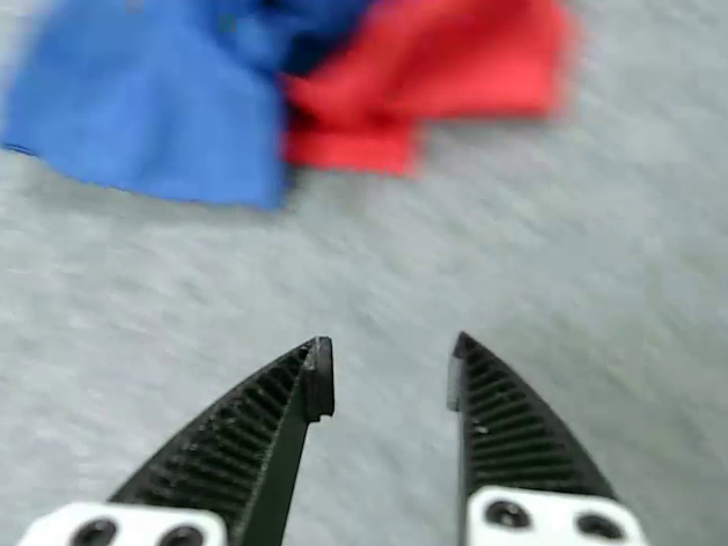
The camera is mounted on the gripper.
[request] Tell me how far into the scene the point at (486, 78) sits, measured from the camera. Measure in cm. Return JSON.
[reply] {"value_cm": 23.0}
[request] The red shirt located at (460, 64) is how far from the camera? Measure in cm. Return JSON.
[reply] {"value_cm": 22.9}
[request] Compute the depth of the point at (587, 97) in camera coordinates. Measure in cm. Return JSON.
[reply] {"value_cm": 24.3}
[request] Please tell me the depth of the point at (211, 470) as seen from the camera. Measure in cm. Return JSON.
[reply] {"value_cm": 8.5}
